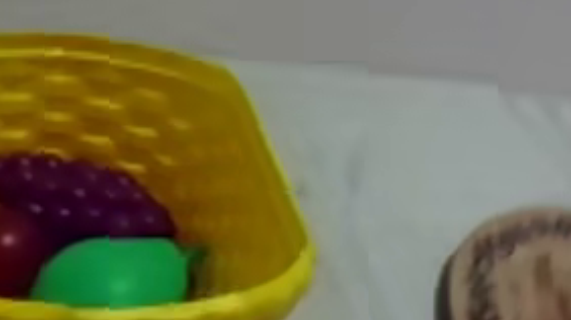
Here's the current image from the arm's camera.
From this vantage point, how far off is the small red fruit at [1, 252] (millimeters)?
The z-distance from the camera to the small red fruit at [1, 252] is 351 mm.

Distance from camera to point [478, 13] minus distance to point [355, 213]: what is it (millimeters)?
Point [478, 13] is farther from the camera than point [355, 213] by 229 mm.

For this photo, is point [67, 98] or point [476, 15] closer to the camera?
Between point [67, 98] and point [476, 15], the one closer to the camera is point [67, 98].

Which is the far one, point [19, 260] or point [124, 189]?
Of point [19, 260] and point [124, 189], the camera is farther from point [124, 189].

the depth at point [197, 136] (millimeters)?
Point [197, 136] lies at roughly 432 mm from the camera.

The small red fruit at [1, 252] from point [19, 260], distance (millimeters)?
The small red fruit at [1, 252] and point [19, 260] are 10 mm apart.

